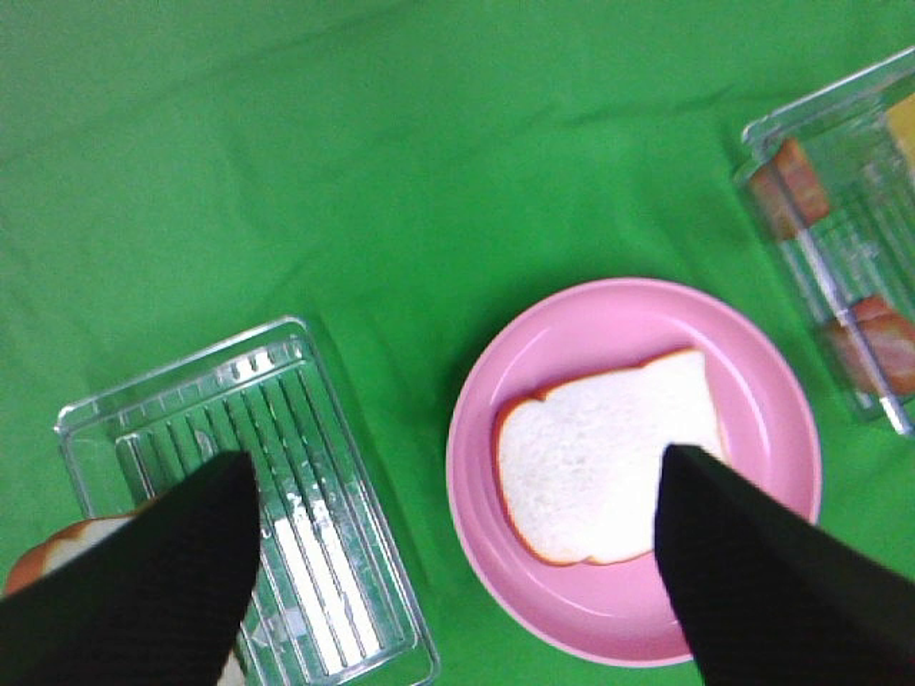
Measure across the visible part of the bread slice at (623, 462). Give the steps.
Physical span ~ 13.1 cm
Opposite edges: (502, 496), (718, 437)
Span in pixels = sqrt((718 - 502)**2 + (496 - 437)**2) = 224 px
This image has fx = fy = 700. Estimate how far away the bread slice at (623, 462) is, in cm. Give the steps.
Distance from the camera = focal length * physical span / span in pixels = 700 * 13.1 / 224 = 40.9 cm
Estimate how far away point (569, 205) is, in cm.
45.0
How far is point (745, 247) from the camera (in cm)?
45.6
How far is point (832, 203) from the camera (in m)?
0.463
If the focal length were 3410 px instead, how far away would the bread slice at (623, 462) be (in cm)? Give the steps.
Distance from the camera = focal length * physical span / span in pixels = 3410 * 13.1 / 224 = 199.4 cm
